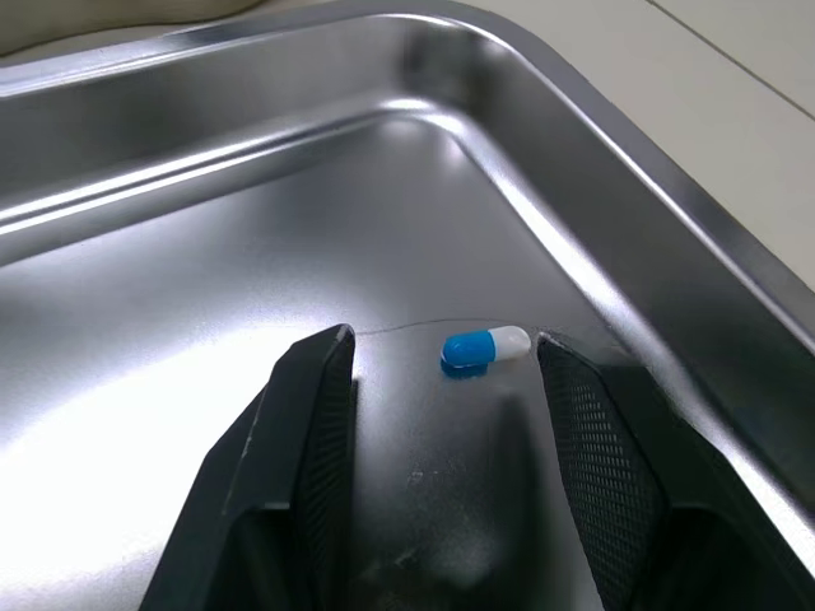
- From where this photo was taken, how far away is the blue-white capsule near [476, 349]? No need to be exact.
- 11 centimeters.
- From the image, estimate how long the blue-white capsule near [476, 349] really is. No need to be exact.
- Estimated 2 centimeters.
